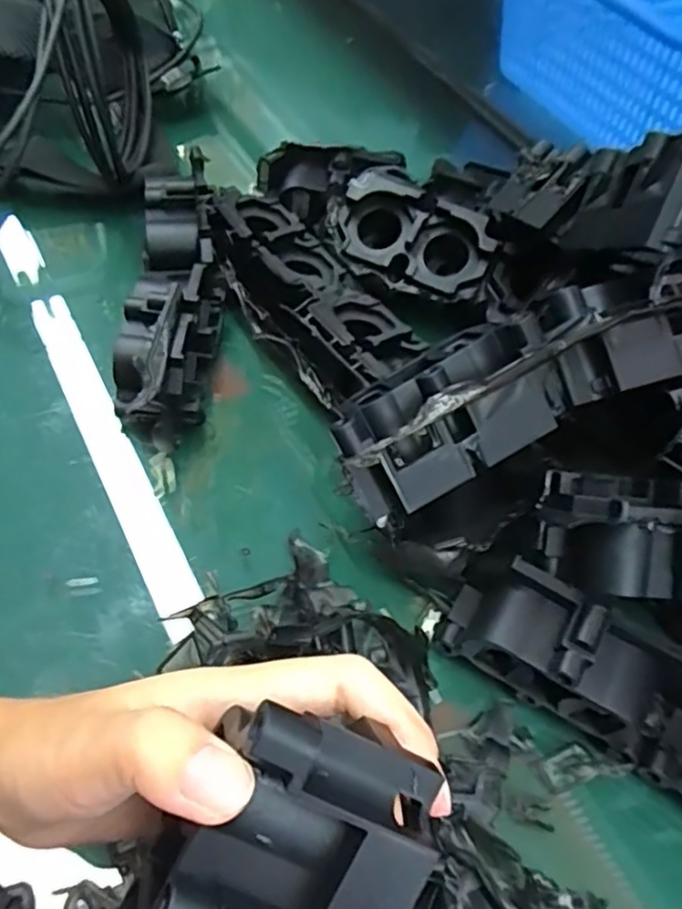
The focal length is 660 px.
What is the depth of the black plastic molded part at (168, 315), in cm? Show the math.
Opposite edges: (201, 154), (146, 441)
True size ≈ 17.9 cm
Apparent size = sqrt((201 - 146)^2 + (441 - 154)^2) = 292 px
Depth = focal length * true size / apparent size = 660 * 17.9 / 292 = 40.5 cm
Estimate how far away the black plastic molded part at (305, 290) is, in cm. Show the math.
Opposite edges: (213, 201), (387, 379)
True size ≈ 15.3 cm
Apparent size = sqrt((387 - 213)^2 + (379 - 201)^2) = 249 px
Depth = focal length * true size / apparent size = 660 * 15.3 / 249 = 40.6 cm
